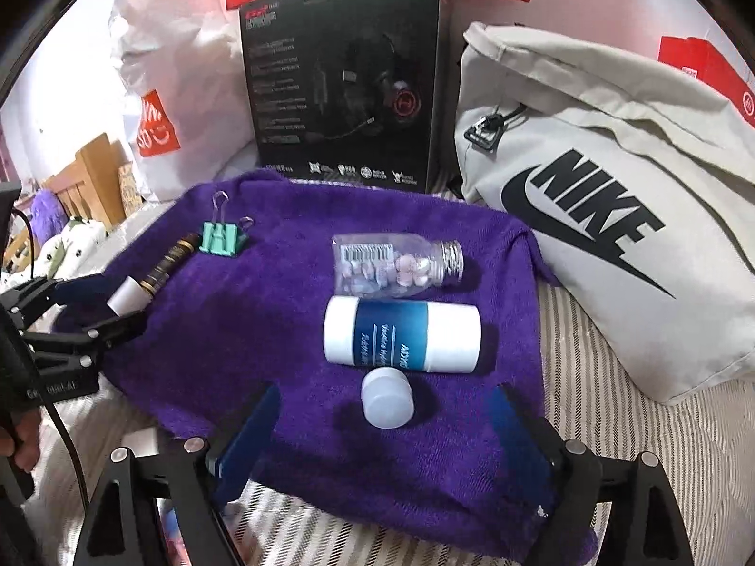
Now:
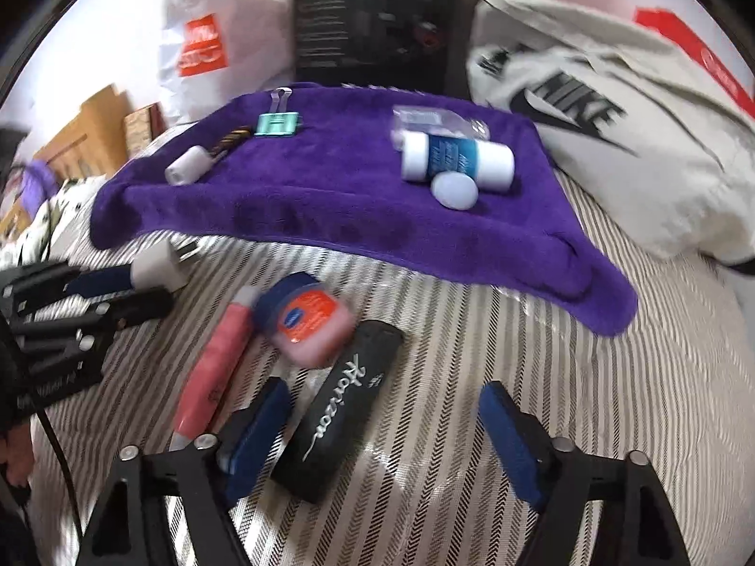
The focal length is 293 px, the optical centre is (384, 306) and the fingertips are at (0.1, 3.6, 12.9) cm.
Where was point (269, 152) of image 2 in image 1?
[206, 285]
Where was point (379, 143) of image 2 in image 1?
[323, 280]
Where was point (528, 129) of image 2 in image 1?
[522, 242]
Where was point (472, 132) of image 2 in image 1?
[438, 263]
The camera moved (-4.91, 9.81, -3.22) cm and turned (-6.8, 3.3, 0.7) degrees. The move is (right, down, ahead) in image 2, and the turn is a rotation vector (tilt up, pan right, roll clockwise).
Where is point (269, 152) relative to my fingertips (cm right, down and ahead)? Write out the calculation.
Same point in image 1: (206, 285)
Lens distortion: too large to triangulate
Depth by eye: about 21.9 cm
Right of the camera: about -10.2 cm
Down from the camera: about -13.6 cm
From the fingertips = (right, down, depth) - fingertips = (-10.2, -13.6, 21.9) - (0.1, 3.6, 12.9) = (-10.3, -17.2, 9.0) cm
Between the fingers? no
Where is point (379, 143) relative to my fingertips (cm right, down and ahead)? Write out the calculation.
Same point in image 1: (323, 280)
Lens distortion: too large to triangulate
Depth by eye: about 22.5 cm
Right of the camera: about -0.5 cm
Down from the camera: about -14.0 cm
From the fingertips = (right, down, depth) - fingertips = (-0.5, -14.0, 22.5) - (0.1, 3.6, 12.9) = (-0.6, -17.6, 9.6) cm
Between the fingers? no
